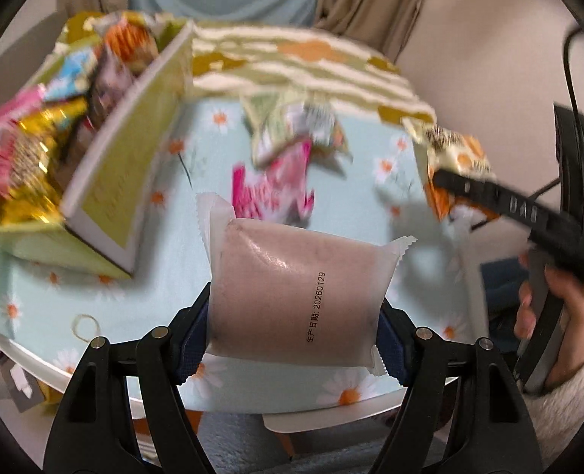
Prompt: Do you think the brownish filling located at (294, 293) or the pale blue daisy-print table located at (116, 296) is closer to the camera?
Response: the brownish filling

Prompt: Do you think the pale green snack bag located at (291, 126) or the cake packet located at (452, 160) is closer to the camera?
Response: the cake packet

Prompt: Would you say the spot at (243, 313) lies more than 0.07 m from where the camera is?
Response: yep

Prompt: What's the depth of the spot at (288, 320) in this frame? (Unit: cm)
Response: around 9.5 cm

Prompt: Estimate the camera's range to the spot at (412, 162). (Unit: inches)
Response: around 13.1 in

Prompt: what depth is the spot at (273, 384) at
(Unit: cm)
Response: around 18.3 cm

